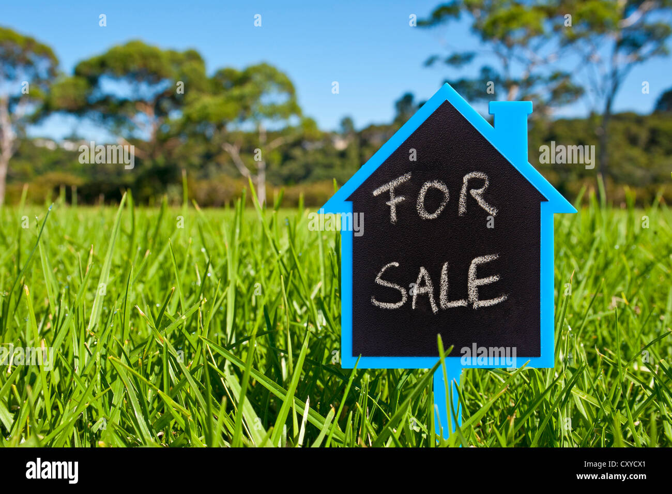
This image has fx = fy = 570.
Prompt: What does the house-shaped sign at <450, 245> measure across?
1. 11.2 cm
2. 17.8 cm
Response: 1

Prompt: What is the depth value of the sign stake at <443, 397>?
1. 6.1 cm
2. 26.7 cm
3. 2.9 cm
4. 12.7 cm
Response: 2

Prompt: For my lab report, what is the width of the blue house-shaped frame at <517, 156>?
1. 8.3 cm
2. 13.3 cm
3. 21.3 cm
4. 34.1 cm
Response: 2

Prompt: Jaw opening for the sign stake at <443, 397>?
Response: 1.2 cm.

